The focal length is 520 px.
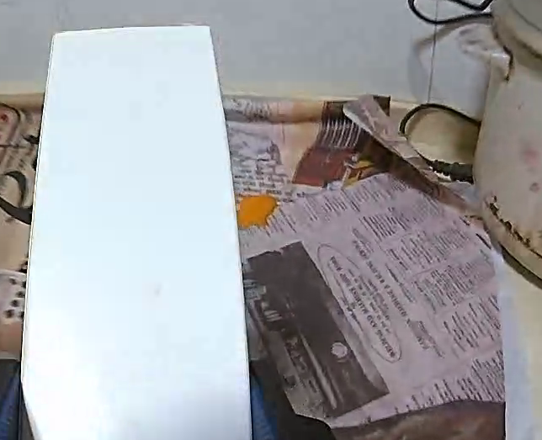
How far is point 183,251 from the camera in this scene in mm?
116

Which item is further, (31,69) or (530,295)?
(31,69)

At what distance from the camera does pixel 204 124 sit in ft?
0.438

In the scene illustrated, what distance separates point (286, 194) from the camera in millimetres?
518

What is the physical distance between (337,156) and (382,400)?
0.973ft

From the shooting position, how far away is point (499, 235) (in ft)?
1.442

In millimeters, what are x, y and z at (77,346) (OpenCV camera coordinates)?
(-40, 27, 102)

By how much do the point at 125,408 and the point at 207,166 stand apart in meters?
0.062

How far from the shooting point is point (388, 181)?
21.14 inches

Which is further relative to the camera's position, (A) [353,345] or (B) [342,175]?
(B) [342,175]

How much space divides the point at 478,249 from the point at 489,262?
0.059 feet

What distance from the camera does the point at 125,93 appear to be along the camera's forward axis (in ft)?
0.441

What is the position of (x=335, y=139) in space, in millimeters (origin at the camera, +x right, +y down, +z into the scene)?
(77, -92, 594)

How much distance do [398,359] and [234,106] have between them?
0.355 m

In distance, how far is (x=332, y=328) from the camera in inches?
15.42

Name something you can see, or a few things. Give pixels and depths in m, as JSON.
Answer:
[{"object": "long white flat box", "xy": [133, 279], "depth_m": 0.111}]

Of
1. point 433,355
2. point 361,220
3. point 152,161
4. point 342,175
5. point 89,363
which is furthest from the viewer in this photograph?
point 342,175

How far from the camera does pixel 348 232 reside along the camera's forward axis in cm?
47.6
